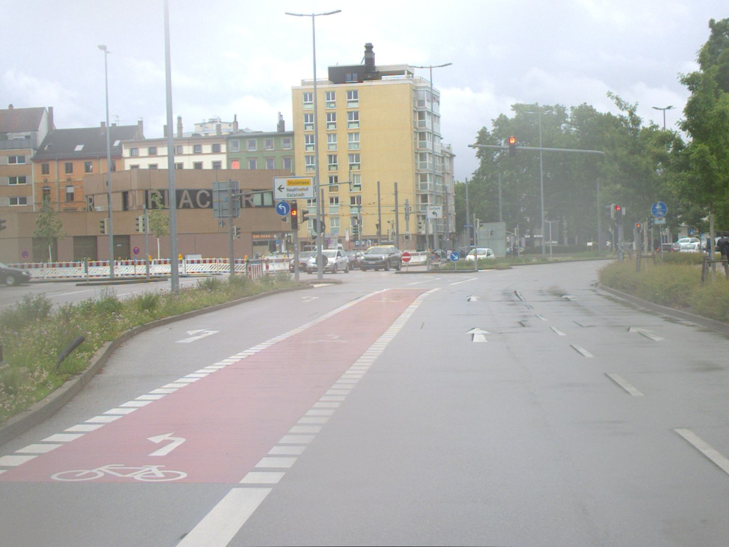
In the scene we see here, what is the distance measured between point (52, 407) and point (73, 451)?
2203 mm

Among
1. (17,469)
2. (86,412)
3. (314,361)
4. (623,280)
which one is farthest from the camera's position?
(623,280)

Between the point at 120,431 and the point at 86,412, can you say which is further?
the point at 86,412

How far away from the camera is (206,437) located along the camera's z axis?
42.7ft

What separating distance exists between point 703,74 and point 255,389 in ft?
69.4

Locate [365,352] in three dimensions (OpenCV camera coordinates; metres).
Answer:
(0.01, 1.19, 23.56)

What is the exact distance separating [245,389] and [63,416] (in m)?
3.33

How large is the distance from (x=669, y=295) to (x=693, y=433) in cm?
2808

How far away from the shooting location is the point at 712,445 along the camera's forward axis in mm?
12184

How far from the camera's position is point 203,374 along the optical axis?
19505 millimetres

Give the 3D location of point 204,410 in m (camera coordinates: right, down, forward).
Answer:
(-1.55, 1.31, 15.11)

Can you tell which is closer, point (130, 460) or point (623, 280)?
point (130, 460)

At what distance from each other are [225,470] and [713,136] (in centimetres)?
2659

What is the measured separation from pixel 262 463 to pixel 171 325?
20986 mm

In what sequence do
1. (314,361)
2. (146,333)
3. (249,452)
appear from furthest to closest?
(146,333)
(314,361)
(249,452)

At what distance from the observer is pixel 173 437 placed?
12.9 metres

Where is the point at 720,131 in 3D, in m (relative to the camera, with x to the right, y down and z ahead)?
(8.15, -3.24, 35.75)

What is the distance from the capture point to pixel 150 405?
50.9ft

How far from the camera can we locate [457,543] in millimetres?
8188

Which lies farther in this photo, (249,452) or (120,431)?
(120,431)

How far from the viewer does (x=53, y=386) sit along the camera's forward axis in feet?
53.5

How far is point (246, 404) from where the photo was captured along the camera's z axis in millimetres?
15652

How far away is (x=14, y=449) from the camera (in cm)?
1192
